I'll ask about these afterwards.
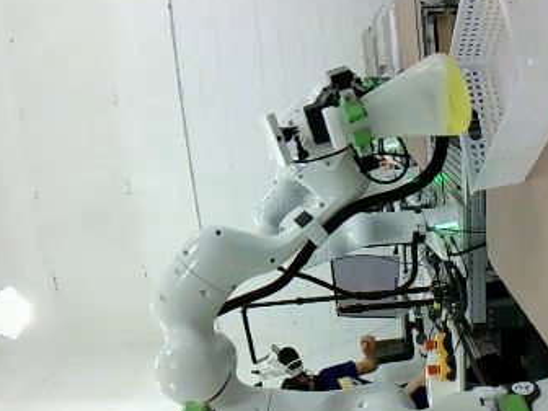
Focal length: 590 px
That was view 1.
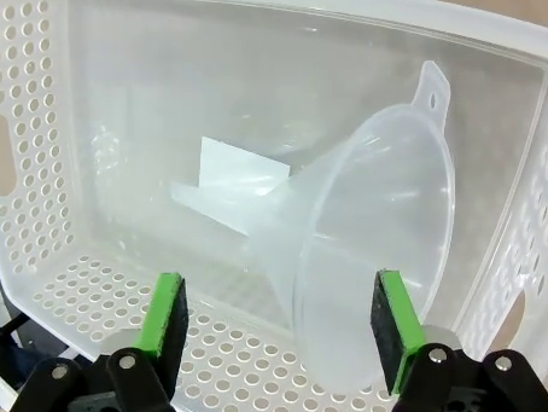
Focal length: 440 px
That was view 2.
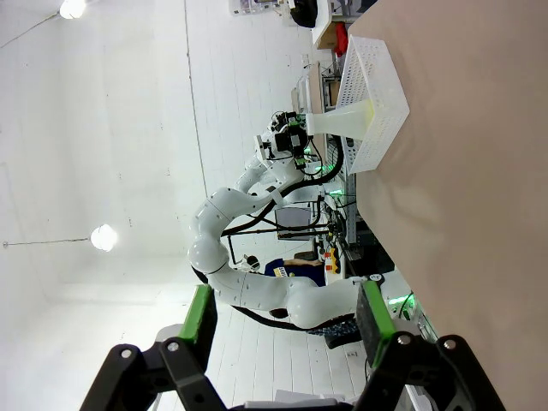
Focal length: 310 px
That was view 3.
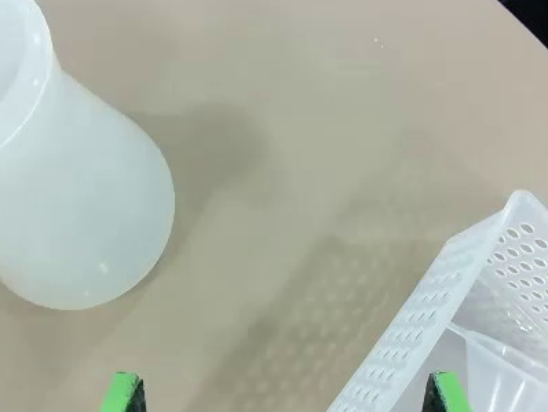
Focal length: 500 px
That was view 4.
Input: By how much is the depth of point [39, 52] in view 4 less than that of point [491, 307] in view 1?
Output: 1.85 metres
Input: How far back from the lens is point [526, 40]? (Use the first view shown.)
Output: ~0.55 metres
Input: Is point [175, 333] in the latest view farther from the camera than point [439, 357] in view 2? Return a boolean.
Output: True
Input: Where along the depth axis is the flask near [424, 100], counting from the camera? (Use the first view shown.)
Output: ~0.68 metres
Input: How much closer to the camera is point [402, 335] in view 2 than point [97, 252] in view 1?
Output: 4.29 metres
